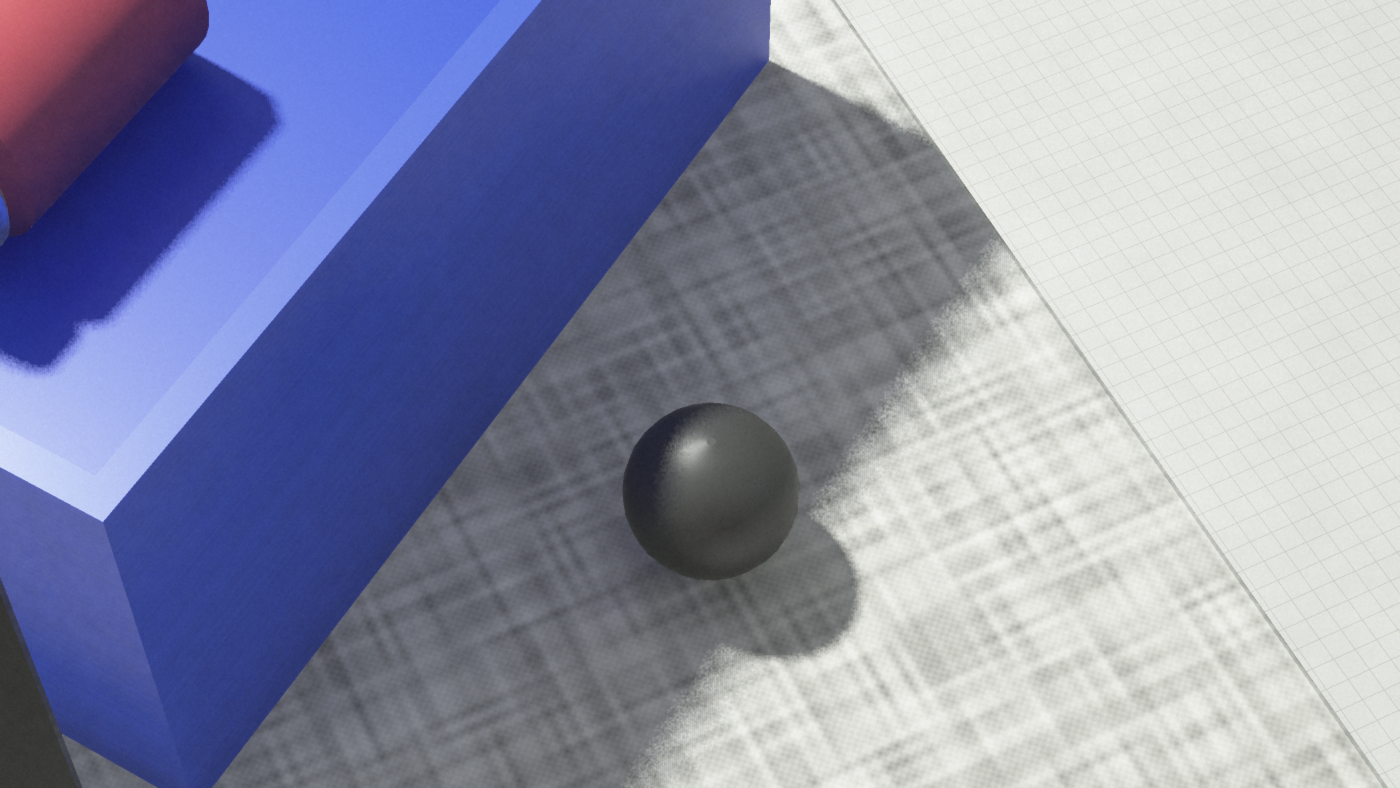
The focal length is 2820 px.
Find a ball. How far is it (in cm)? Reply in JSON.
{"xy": [711, 491], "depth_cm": 63.7}
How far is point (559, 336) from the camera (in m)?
0.71
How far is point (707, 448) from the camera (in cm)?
64.0
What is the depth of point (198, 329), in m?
0.71
